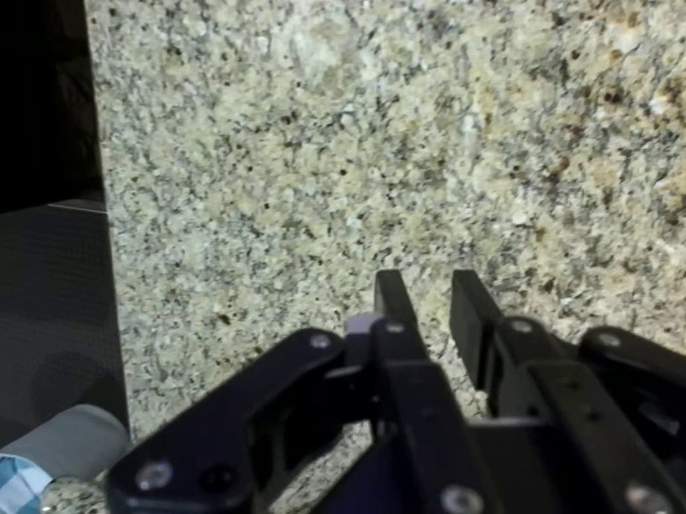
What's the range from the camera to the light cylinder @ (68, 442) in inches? 67
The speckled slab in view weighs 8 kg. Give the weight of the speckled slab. 8 kg.
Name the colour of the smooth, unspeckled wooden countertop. It's speckled stone-like, mostly beige and grey.
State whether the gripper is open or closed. Slightly open.
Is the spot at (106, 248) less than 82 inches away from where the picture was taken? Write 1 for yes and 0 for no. 1
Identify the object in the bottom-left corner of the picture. It is a grey cylindrical object with a light blue and white patterned part at its lower end.
